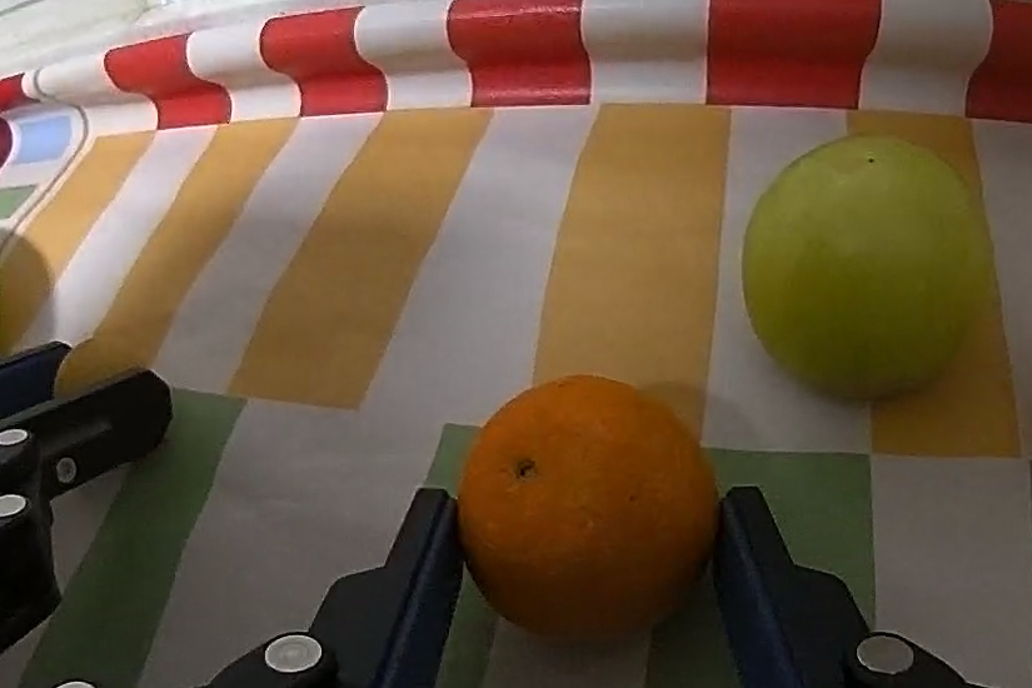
- From the viewpoint of someone looking back toward the camera, is the large orange @ (591, 504) right of the green apple?
= yes
- Tapping the green apple on its right edge sends it which way, away from the centre or toward the centre of the image?
= toward the centre
